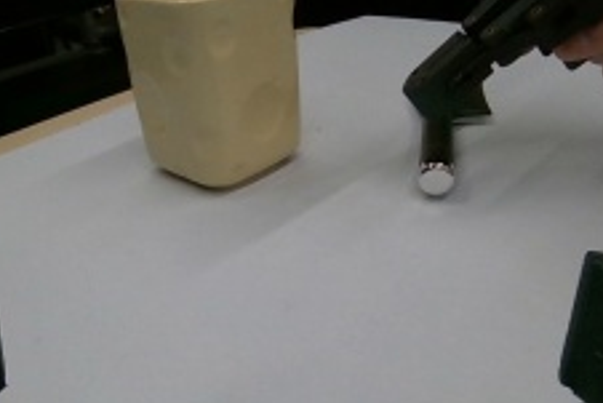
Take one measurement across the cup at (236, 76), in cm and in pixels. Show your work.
Physical size ≈ 9.9 cm
Opposite edges: (131, 84), (297, 73)
Size in pixels = √((297 - 131)² + (84 - 73)²) = 166 px
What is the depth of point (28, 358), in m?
0.246
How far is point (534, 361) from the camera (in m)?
0.216
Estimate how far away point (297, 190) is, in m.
0.347
